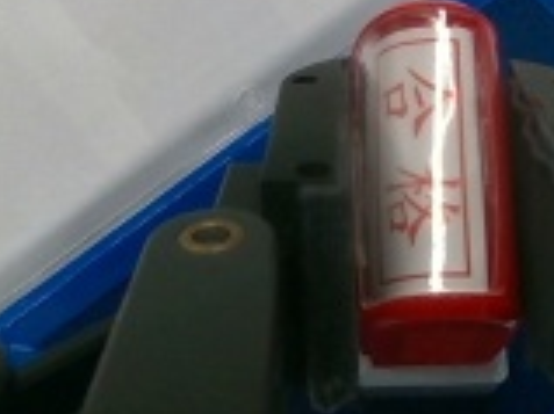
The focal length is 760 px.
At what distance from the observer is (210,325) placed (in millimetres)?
68

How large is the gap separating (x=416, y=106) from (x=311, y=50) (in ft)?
0.24

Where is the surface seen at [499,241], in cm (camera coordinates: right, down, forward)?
(2.9, 0.5, 9.7)

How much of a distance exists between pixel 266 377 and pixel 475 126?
5.3 centimetres

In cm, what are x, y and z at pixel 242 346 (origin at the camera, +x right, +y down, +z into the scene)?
(-0.3, 1.2, 6.5)

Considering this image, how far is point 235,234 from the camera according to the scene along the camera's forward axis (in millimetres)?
81

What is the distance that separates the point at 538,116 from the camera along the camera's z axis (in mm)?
94

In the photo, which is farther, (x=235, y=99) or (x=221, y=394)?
(x=235, y=99)

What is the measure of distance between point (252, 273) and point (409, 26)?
48 mm

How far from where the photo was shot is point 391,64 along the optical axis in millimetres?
105

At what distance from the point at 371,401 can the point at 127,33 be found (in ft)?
0.34

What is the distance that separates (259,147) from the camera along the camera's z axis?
144 mm

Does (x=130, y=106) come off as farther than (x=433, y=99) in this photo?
Yes

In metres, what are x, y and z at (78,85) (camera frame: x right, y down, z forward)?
(-0.044, -0.027, 0.176)

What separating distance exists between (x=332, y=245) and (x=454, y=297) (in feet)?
0.07

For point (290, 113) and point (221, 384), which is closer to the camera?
point (221, 384)

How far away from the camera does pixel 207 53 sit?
174 mm

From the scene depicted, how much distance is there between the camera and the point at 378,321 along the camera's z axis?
9.7 cm

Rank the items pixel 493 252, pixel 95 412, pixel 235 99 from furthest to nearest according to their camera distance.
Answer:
pixel 235 99 > pixel 493 252 > pixel 95 412

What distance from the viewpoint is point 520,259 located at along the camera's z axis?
0.10 m

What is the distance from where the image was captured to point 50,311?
140 mm

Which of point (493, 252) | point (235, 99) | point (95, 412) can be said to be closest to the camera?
point (95, 412)

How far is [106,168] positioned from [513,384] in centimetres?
9.5
